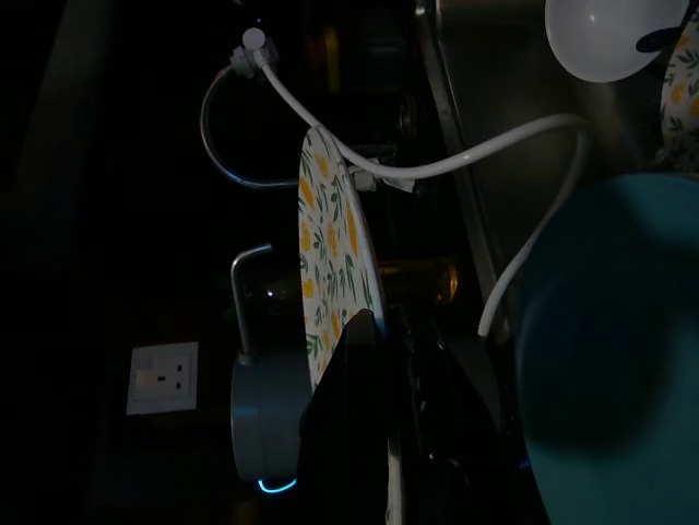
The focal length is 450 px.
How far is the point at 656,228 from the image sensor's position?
174mm

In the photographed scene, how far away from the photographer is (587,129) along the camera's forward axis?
324 millimetres

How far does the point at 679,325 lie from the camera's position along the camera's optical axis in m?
0.179

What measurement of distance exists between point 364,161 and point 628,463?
0.944 ft

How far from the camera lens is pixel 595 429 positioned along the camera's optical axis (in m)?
0.228

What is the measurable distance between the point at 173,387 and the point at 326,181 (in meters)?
0.432

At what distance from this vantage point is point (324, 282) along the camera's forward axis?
0.665 feet

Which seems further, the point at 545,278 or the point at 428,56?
the point at 428,56

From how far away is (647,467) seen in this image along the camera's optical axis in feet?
0.651

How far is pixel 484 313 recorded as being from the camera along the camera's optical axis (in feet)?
1.446

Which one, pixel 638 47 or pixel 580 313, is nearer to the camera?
pixel 580 313

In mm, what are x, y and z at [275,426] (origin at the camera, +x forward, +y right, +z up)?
(373, -64, -139)

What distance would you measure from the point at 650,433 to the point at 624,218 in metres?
0.098

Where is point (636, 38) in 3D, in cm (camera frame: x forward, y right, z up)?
(43.6, 28.2, 22.0)

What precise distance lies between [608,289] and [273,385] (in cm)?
27.7

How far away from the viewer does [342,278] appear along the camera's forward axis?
0.164m

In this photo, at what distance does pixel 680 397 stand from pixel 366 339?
0.168m

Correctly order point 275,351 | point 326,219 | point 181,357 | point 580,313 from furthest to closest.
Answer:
point 181,357 → point 275,351 → point 580,313 → point 326,219

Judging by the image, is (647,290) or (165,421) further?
(165,421)

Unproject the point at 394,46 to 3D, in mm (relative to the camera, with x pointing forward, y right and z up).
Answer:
(685, 67, 333)

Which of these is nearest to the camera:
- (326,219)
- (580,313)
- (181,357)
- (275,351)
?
(326,219)

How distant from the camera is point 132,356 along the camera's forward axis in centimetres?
52.6

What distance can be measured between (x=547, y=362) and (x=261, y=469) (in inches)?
9.96
